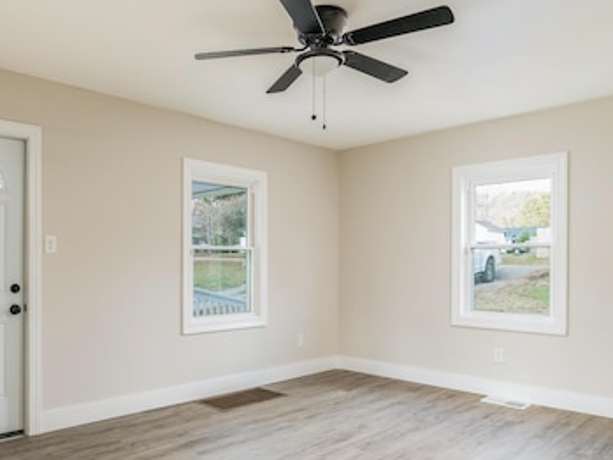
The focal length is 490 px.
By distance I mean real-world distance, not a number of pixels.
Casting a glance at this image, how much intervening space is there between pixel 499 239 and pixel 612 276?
1.01m

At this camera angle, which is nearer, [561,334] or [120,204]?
[120,204]

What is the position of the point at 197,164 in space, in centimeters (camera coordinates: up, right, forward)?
(63, -109, 469)

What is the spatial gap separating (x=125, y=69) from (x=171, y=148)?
106cm

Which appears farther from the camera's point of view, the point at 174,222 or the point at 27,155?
the point at 174,222

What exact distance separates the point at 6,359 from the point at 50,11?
2423mm

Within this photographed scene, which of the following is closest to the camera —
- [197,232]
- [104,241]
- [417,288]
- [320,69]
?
[320,69]

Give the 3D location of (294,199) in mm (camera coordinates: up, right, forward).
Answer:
(339, -189, 5796)

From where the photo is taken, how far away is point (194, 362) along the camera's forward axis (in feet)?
14.8

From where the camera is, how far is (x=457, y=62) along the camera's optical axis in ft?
12.4

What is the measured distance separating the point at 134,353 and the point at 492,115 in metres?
4.05

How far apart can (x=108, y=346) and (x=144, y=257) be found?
0.85 metres

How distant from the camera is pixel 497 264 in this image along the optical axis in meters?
5.38

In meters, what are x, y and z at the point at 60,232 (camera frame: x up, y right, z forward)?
(-0.02, -1.95, 3.58)

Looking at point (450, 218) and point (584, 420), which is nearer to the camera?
point (584, 420)

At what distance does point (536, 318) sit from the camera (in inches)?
198

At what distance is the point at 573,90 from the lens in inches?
180

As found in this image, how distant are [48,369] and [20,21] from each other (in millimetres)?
2425

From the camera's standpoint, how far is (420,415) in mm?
4337

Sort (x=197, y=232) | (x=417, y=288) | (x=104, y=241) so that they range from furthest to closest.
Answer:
(x=417, y=288)
(x=197, y=232)
(x=104, y=241)

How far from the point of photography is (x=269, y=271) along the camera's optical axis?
17.8 feet

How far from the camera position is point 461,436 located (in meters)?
3.86

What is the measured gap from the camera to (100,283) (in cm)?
381
